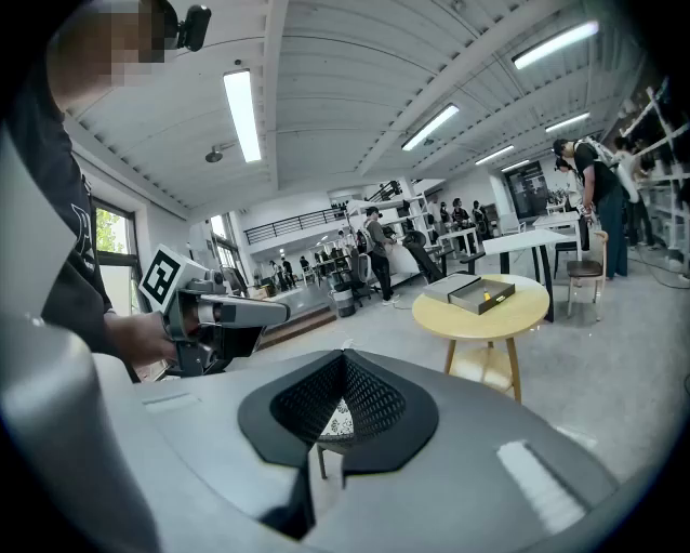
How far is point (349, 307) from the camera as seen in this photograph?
285.8 centimetres

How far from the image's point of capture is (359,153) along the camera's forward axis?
9.023ft

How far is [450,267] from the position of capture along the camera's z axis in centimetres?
341.7

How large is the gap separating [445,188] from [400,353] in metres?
5.780

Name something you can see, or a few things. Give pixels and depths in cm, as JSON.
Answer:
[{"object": "box", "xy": [481, 294], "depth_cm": 59.7}]

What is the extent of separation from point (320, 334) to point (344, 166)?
336.3cm

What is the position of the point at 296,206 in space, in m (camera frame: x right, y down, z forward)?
(-1.453, -2.114, 4.596)

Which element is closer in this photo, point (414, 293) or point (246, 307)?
point (246, 307)

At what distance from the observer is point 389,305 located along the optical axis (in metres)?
2.687

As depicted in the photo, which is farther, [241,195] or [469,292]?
[241,195]

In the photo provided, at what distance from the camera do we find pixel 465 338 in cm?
42.8

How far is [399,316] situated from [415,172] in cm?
407.5

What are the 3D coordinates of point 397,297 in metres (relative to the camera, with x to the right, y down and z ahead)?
(0.943, 0.372, 2.862)

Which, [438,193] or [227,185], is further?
[438,193]

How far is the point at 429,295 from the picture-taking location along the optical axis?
78.7 cm

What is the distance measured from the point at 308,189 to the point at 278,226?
1793 mm

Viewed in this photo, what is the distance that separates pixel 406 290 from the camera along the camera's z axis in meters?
3.077

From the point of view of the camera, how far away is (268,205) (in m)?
4.354
